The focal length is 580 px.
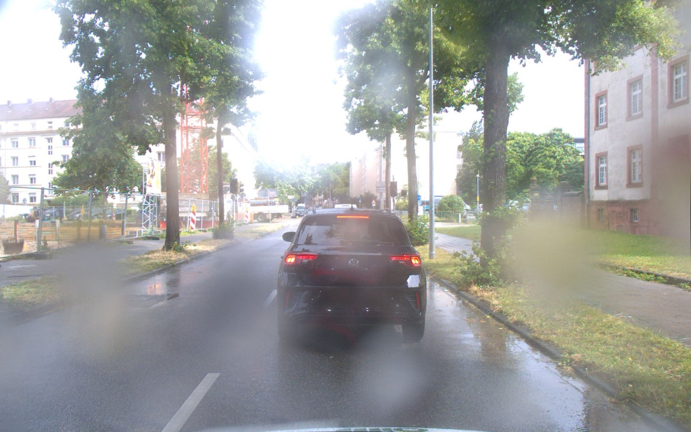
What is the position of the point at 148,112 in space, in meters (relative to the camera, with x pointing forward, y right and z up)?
(17.54, -6.12, 2.88)

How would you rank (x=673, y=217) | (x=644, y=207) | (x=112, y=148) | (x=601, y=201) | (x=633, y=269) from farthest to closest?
(x=601, y=201)
(x=644, y=207)
(x=673, y=217)
(x=112, y=148)
(x=633, y=269)

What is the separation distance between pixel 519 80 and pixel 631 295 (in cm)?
1454

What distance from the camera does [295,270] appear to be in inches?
252

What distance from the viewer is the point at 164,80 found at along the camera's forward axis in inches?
673

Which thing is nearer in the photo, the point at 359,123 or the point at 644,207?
the point at 644,207

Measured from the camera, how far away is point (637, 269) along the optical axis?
12638 mm

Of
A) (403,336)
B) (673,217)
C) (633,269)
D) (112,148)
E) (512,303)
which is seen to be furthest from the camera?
(673,217)

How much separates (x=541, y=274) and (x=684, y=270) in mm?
2764

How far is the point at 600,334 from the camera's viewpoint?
22.8 ft

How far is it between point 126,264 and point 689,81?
2383 centimetres

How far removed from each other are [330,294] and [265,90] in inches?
790

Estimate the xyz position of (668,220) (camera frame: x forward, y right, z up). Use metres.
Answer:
(26.81, 14.64, -0.33)

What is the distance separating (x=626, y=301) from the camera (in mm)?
9044

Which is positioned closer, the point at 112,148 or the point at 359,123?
the point at 112,148

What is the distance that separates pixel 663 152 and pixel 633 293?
66.8 ft

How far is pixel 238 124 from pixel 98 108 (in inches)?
270

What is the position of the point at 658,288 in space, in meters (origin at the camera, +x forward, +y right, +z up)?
(10.37, 5.49, -1.30)

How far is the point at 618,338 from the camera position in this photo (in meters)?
6.68

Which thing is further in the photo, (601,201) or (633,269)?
(601,201)

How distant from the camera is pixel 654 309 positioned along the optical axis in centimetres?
839

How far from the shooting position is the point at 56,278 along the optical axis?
1231cm

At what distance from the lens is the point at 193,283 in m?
12.9
